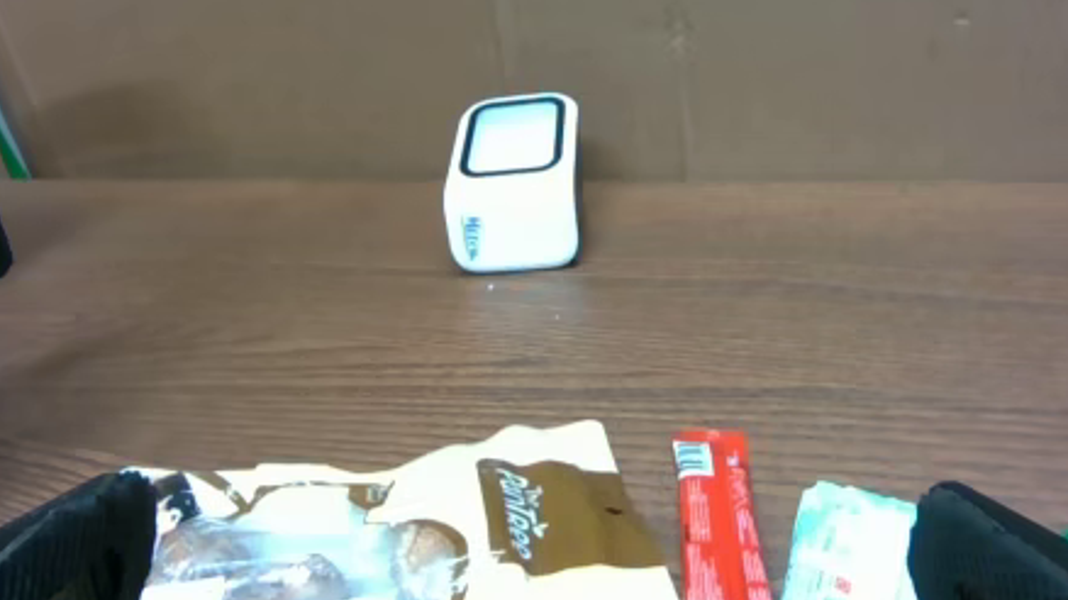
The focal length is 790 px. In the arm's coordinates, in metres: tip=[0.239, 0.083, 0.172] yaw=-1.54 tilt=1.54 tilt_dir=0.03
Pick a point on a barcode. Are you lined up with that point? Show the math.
Barcode: at (693, 452)
Going straight down, the gripper lands: below the picture
Offset right in the picture ≈ 0.043 m
Offset up in the picture ≈ 0.201 m
Picture right, in the arm's axes = (cos(yaw), sin(yaw)) = (cos(-1.54), sin(-1.54)) = (0.031, -1.000)
Picture up, in the arm's axes = (-sin(yaw), cos(yaw)) = (1.000, 0.031)
Move = offset right × picture right + offset up × picture up = 0.043 × (0.031, -1.000) + 0.201 × (1.000, 0.031) = (0.202, -0.037) m
Target = tip + move = (0.239, 0.083) + (0.202, -0.037) = (0.441, 0.046) m
Distance to move = √(0.202² + (-0.037)²) = 0.205 m
Lined up (within 0.02 m)? 0.205 ≥ 0.02, so no
